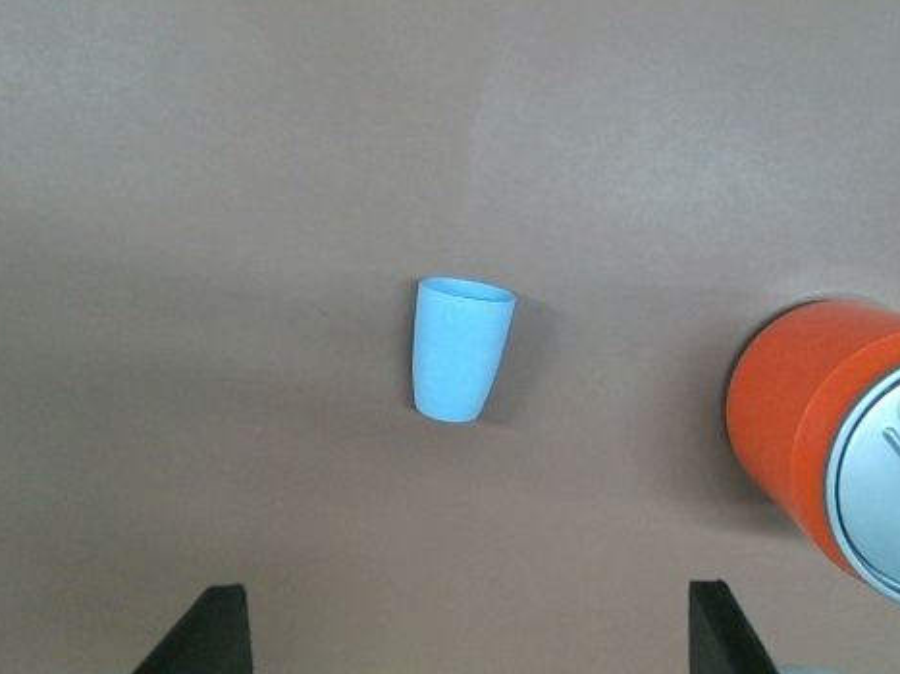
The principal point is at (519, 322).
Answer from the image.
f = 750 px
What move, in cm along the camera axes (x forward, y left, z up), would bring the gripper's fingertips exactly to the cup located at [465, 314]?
(41.2, 3.1, 6.6)
